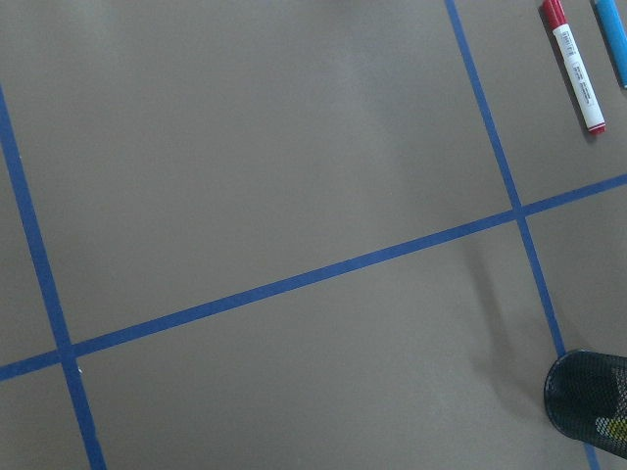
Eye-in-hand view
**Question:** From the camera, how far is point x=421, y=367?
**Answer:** Roughly 39.3 cm

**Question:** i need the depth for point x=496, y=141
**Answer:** Roughly 43.1 cm

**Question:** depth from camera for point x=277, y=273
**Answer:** Roughly 37.3 cm

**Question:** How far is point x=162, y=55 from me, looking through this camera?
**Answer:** Roughly 36.9 cm

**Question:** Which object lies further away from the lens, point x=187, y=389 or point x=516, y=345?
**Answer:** Point x=516, y=345

